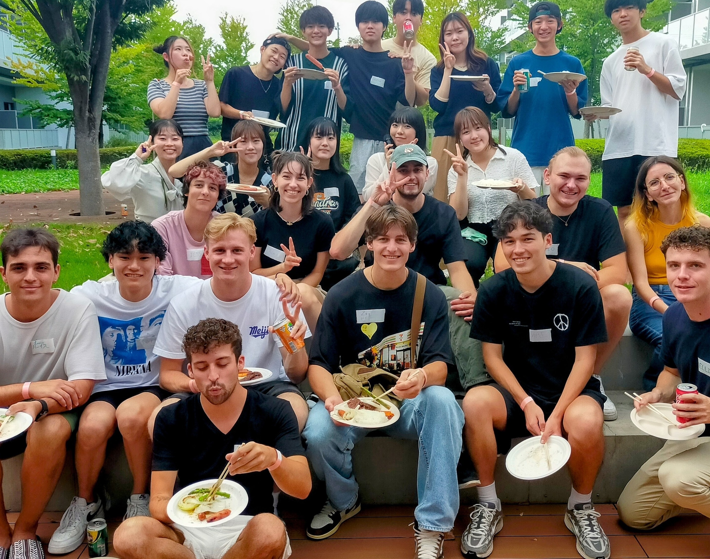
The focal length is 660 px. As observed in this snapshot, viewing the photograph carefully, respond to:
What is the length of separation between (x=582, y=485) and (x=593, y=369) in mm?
599

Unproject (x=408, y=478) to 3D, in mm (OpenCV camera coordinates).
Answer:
(302, 1122, 3724)

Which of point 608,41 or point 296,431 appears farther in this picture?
point 608,41

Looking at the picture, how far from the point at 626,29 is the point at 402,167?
7.72ft

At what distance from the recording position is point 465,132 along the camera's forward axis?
4.88 metres

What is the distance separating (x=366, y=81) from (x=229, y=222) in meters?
2.92

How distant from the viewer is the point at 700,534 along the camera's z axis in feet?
11.0

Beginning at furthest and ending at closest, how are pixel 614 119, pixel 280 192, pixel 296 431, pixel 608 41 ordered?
pixel 608 41 → pixel 614 119 → pixel 280 192 → pixel 296 431

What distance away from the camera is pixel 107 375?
11.9ft

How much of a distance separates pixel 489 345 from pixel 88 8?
9.57 meters

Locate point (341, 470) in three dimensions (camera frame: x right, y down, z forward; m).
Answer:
(-0.07, 0.99, 3.44)

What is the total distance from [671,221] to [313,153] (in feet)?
8.30

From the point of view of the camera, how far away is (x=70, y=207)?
1243cm

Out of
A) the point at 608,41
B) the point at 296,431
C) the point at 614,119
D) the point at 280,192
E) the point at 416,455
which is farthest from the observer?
the point at 608,41

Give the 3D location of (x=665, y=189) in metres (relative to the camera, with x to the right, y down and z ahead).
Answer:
(1.95, -0.56, 4.12)

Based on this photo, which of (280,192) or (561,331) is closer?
(561,331)

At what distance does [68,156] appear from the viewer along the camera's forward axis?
80.5 ft

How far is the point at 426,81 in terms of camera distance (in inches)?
237

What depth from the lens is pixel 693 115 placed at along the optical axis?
24160mm

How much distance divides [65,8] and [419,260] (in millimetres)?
8906

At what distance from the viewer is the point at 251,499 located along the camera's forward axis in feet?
9.86

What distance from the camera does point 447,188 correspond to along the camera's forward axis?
5.63 metres
